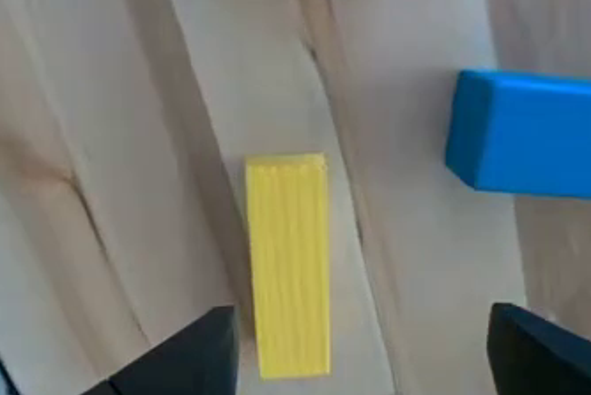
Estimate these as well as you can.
**Question:** What sign is the blue block seen at <554, 137>'s horizontal offset from centre if rightward counts as positive, positive or negative?
**Answer:** positive

**Question:** If this photo were cut into a left photo and a right photo, which one, right or left, would the blue block seen at <554, 137> mostly fit into?
**Answer:** right

